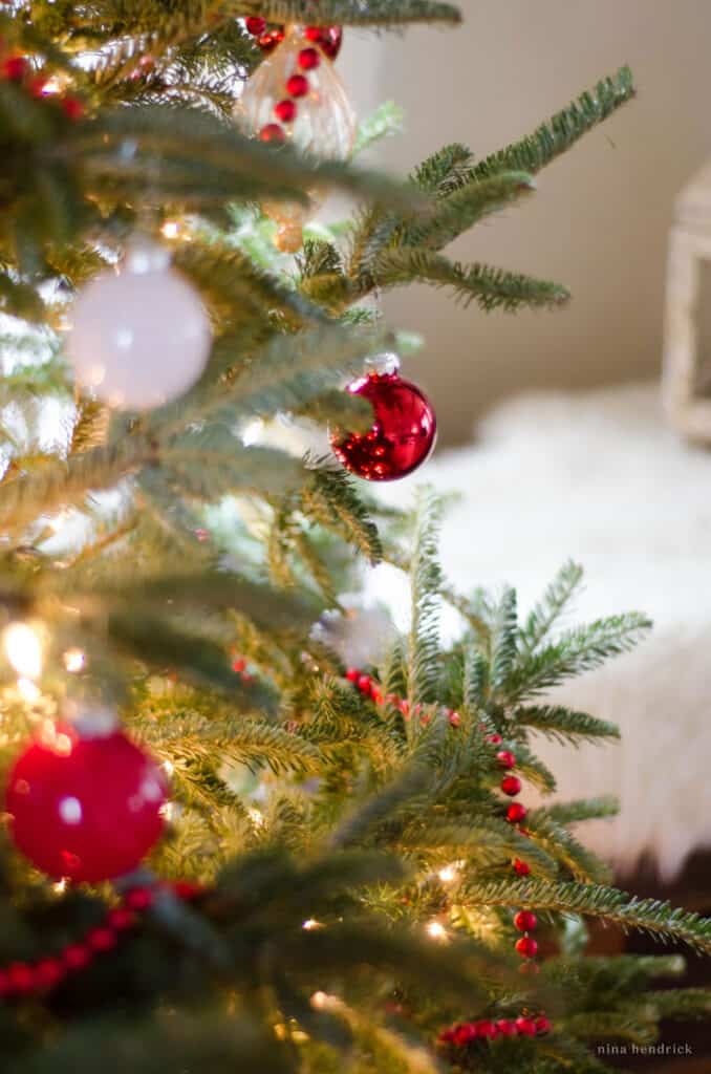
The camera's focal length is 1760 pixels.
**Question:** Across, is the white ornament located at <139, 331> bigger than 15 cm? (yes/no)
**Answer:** No

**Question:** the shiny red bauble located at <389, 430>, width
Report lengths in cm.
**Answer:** 6.6 cm wide.

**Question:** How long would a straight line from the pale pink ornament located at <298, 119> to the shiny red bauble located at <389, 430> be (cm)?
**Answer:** Around 19.3 cm.

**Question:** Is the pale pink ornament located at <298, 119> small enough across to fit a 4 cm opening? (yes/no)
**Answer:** No

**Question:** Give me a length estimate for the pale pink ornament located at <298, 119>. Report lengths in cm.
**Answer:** 13.1 cm or so.

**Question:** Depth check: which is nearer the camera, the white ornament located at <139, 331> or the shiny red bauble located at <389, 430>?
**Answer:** The white ornament, by the look of it.

